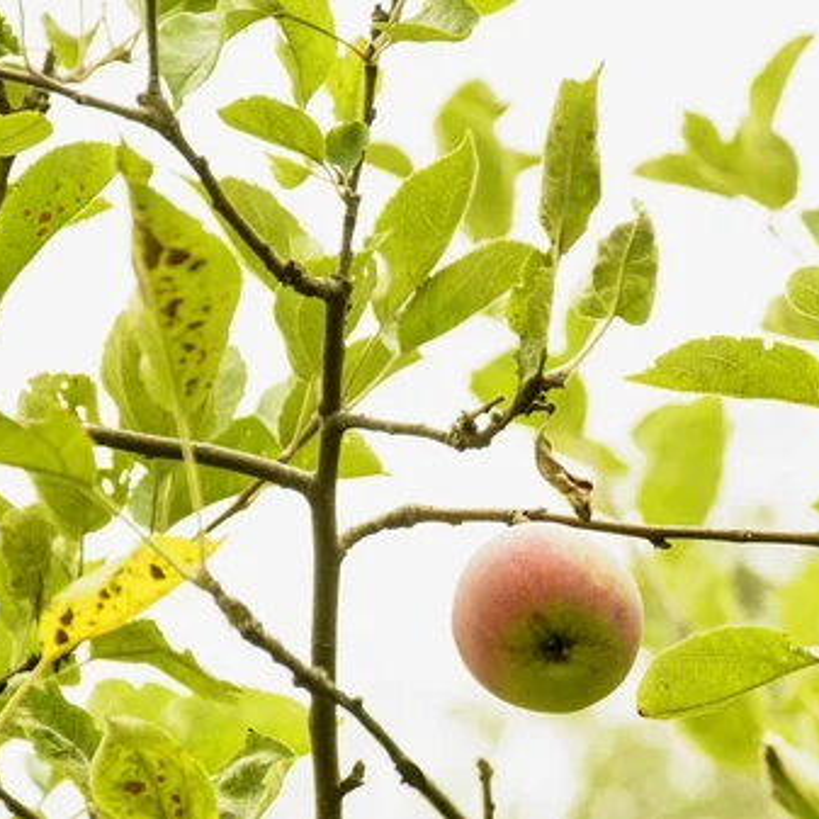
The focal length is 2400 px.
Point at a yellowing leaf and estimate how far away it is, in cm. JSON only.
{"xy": [115, 591], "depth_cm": 73.8}
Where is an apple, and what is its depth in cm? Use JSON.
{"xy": [548, 618], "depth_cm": 99.5}
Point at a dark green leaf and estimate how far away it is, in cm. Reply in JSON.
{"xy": [740, 370], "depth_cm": 88.5}
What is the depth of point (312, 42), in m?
0.928
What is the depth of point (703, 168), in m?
1.237
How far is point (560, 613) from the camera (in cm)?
99.6
